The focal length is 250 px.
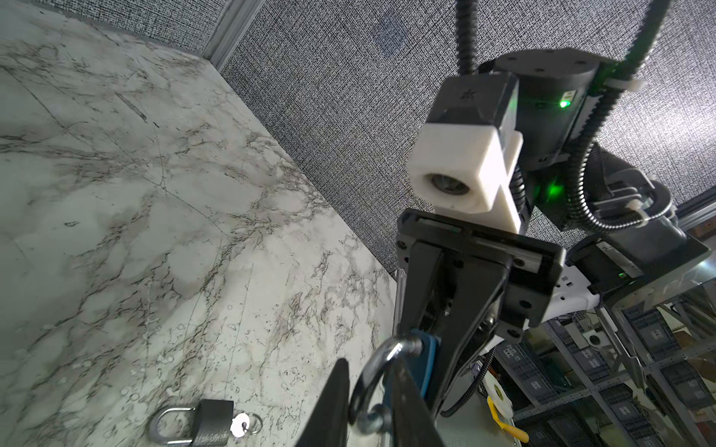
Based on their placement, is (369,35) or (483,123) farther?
(369,35)

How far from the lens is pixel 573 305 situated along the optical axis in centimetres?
37.4

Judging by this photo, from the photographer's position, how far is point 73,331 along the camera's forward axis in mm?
190

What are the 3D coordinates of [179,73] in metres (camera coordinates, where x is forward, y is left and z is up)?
(0.472, 0.357, 0.275)

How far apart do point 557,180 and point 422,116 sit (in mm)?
470

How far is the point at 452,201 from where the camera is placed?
0.113 metres

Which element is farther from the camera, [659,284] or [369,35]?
[369,35]

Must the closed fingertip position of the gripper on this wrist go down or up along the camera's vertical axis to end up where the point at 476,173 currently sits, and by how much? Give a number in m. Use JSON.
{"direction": "up", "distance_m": 0.069}

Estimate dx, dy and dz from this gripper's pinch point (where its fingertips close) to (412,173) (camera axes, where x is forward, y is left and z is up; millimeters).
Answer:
(10, -19, 73)

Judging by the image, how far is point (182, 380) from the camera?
0.224m

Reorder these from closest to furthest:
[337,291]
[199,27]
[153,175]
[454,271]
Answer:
[454,271] → [153,175] → [337,291] → [199,27]

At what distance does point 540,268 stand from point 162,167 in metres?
0.427

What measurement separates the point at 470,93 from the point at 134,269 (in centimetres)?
31.6

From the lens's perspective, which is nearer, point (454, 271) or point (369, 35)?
point (454, 271)

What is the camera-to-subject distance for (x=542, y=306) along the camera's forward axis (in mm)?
147

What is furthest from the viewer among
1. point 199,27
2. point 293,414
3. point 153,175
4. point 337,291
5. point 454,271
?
point 199,27

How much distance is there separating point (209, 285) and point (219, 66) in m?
0.600

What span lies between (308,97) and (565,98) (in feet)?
2.023

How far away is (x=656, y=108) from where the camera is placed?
0.544 metres

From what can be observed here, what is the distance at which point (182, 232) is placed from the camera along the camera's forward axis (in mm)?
302

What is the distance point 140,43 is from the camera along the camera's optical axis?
1.420 feet

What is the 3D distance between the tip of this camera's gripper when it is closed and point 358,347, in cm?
36.3

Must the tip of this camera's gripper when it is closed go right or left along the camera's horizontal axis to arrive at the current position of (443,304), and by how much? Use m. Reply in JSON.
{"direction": "right", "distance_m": 0.048}

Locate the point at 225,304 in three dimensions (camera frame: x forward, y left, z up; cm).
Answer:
(29.2, 16.7, -8.2)

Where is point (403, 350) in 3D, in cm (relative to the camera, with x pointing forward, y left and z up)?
(10.8, -1.5, -4.9)

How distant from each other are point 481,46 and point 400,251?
0.588 metres

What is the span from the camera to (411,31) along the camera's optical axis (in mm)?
566
